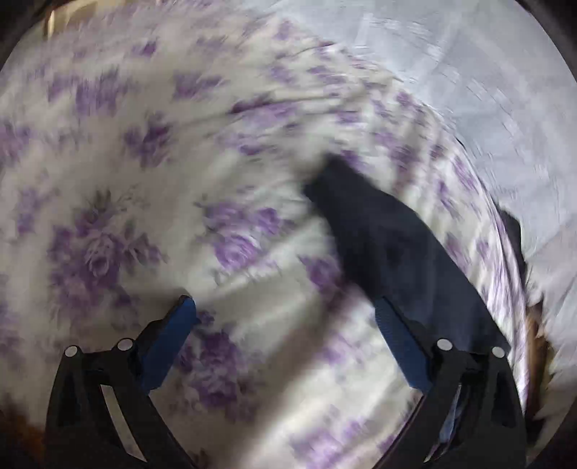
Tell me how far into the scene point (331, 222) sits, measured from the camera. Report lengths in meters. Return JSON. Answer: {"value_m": 0.132}
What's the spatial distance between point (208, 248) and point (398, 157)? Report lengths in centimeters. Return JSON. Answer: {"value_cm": 19.6}
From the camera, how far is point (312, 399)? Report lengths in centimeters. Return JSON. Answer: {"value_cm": 8.7}
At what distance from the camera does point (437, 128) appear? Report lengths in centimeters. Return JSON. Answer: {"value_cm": 25.8}
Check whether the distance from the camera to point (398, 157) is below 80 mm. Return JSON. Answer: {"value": false}
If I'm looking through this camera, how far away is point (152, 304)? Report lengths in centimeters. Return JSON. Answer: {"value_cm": 8.4}
